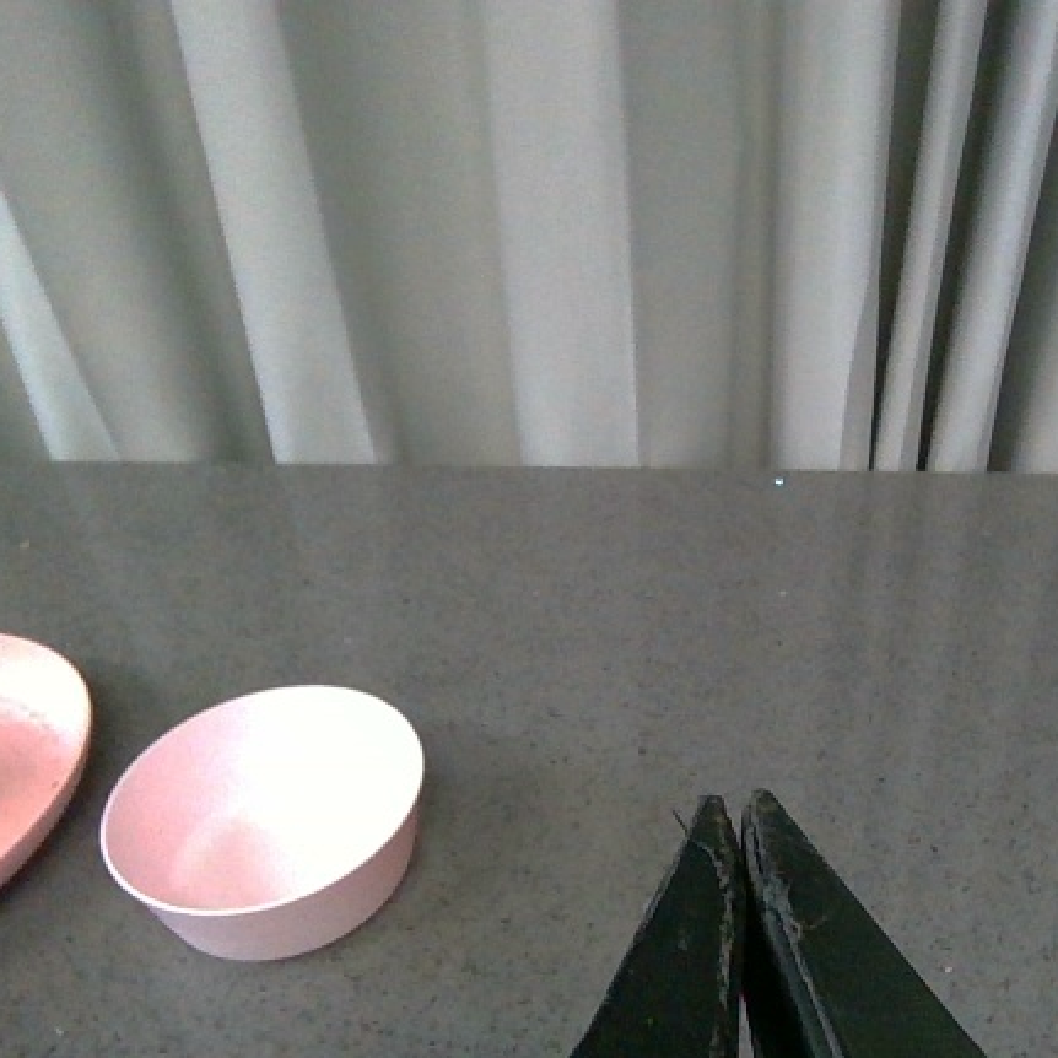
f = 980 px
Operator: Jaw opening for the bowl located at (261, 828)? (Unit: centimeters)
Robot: I'd put it at 11.8 centimeters.
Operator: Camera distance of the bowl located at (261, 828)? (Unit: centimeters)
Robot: 41.2 centimeters from the camera.
